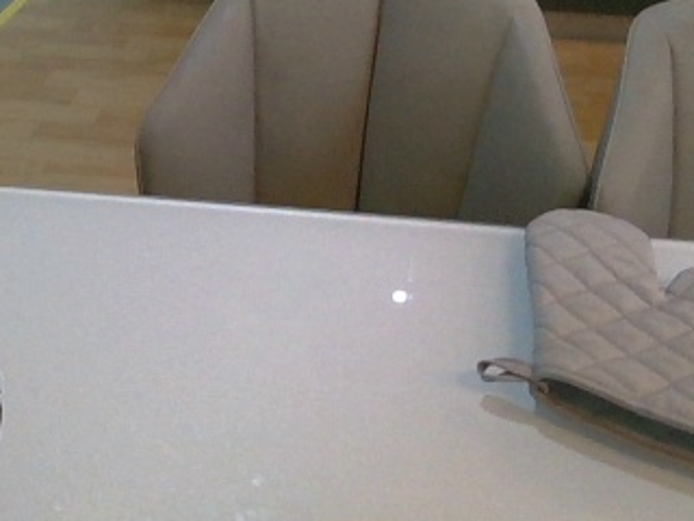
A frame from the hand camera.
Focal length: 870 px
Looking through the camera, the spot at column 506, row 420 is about 23.4 inches away.
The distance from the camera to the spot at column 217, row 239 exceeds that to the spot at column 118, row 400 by 6.9 inches.
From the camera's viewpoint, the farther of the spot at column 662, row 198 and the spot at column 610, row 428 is the spot at column 662, row 198.
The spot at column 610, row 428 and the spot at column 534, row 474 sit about 2.6 inches from each other.
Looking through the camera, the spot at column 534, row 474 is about 22.0 inches away.
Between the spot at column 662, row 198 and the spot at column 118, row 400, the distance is 23.3 inches.
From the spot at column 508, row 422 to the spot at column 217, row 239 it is 11.9 inches.
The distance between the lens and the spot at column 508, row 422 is 23.4 inches.
